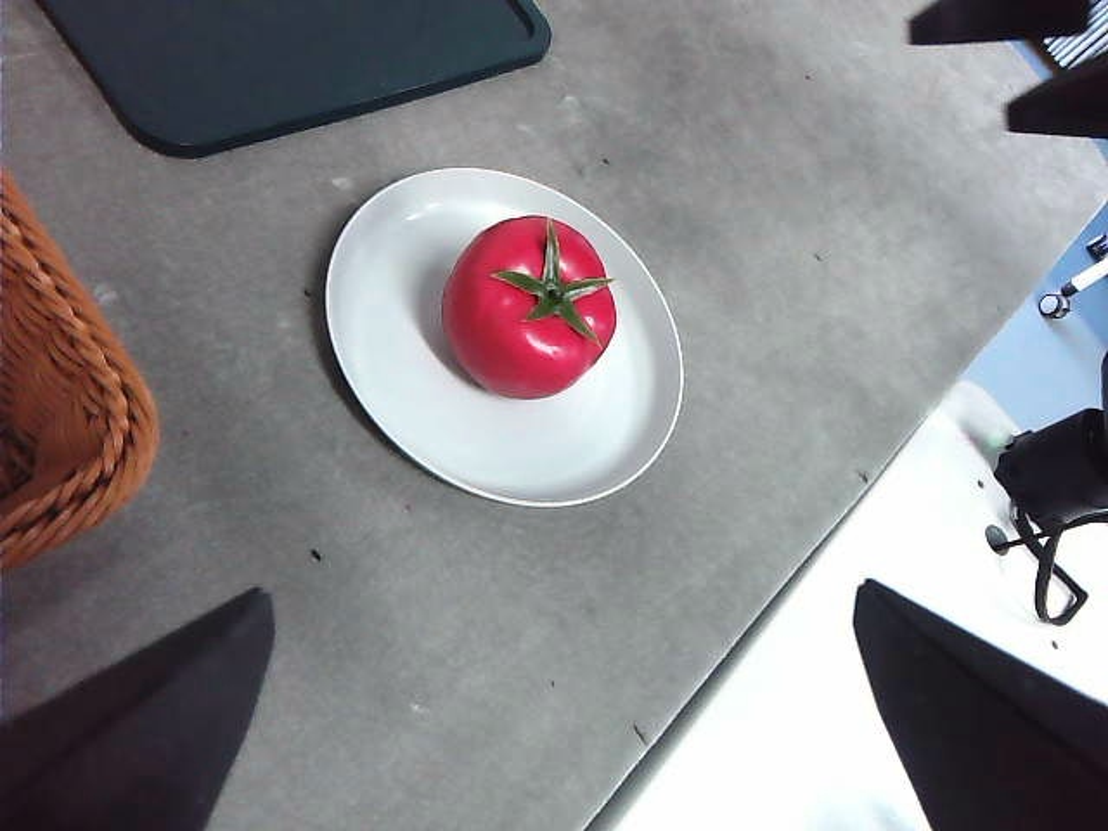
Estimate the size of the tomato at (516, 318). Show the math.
Actual size ≈ 8.4 cm
Endpoints: (465, 370), (591, 244)
Size in pixels = √((591 - 465)² + (370 - 244)²) = 178 px
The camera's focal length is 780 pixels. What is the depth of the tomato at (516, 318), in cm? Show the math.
Depth = focal length · actual size / size in pixels = 780 · 8.4 / 178 = 36.8 cm
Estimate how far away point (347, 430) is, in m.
0.34
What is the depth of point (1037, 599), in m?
0.50
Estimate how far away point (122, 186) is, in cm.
34.4
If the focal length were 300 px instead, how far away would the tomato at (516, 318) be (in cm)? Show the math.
Depth = focal length · actual size / size in pixels = 300 · 8.4 / 178 = 14.2 cm
